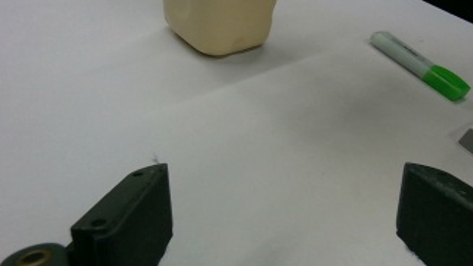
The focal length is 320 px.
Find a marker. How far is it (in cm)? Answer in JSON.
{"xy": [433, 74], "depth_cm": 31.8}
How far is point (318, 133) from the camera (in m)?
0.24
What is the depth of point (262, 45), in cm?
32.2
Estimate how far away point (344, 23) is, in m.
0.40
